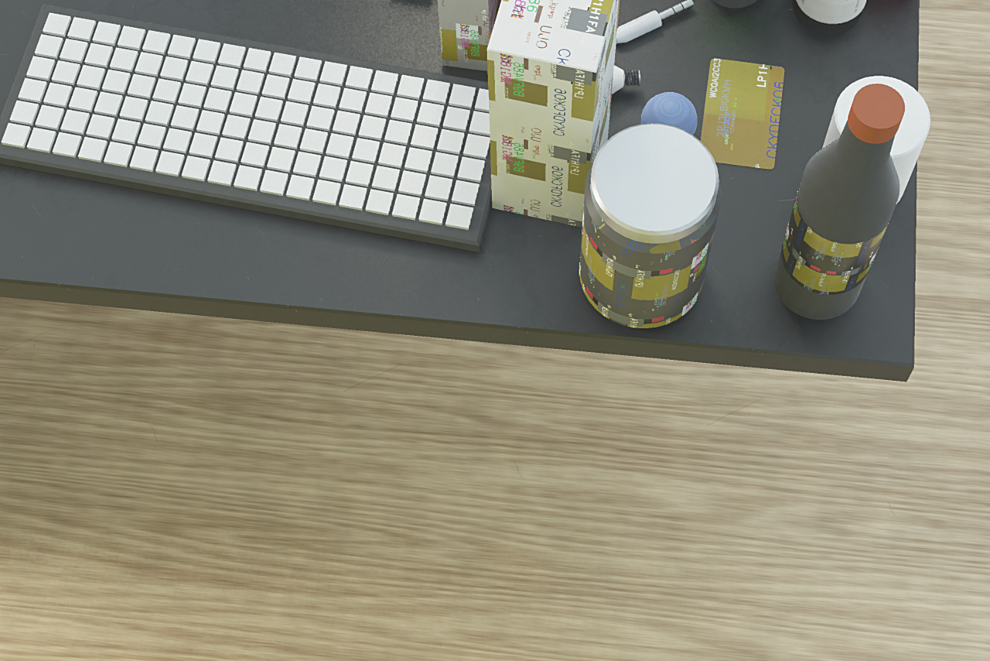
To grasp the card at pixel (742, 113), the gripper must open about 0.05 m.
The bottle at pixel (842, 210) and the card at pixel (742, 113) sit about 0.22 m from each other.
